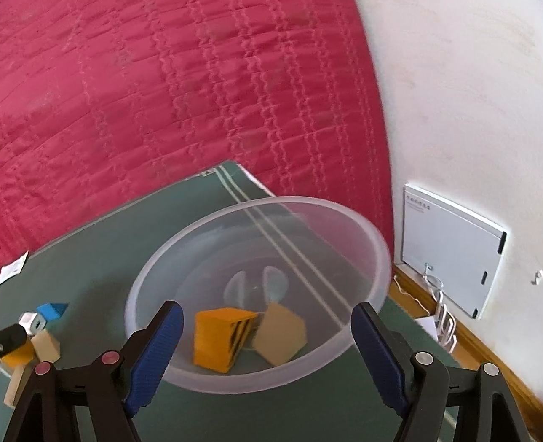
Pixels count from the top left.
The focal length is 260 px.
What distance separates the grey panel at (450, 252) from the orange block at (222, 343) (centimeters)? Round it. 78 centimetres.
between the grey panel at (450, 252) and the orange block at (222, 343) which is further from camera The grey panel.
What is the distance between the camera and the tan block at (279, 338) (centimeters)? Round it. 16 centimetres.
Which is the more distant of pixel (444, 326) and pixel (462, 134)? Pixel (444, 326).
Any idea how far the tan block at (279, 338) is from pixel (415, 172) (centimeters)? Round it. 77 centimetres.
